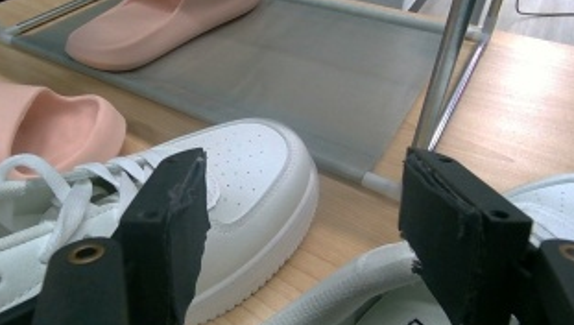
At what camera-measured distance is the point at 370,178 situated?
0.904 feet

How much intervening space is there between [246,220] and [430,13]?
1.993m

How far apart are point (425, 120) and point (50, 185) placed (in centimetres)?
18.8

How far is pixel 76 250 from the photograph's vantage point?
0.223 feet

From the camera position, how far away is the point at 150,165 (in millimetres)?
198

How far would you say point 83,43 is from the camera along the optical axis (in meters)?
0.377

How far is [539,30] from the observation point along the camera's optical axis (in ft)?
5.910

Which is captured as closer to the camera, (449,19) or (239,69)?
(449,19)

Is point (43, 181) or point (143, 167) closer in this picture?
point (43, 181)

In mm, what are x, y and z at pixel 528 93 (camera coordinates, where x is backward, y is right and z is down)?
(-363, 215, -62)

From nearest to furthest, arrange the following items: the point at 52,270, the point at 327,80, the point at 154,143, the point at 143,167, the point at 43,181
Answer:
the point at 52,270 < the point at 43,181 < the point at 143,167 < the point at 154,143 < the point at 327,80

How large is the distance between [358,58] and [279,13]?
13.4 cm

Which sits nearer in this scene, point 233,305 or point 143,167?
point 143,167

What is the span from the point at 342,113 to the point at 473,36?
0.200m

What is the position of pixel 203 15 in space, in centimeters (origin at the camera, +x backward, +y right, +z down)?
(-42.7, -9.0, -15.9)

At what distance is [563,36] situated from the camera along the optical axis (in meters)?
1.763

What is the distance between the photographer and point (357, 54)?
0.409 meters

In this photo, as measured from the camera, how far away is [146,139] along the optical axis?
1.056 ft

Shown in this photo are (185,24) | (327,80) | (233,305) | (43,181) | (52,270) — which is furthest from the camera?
(185,24)

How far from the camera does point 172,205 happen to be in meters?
0.077

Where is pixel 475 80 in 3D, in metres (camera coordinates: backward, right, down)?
(-0.378, 0.175, -0.077)

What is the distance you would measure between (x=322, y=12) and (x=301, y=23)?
0.038m
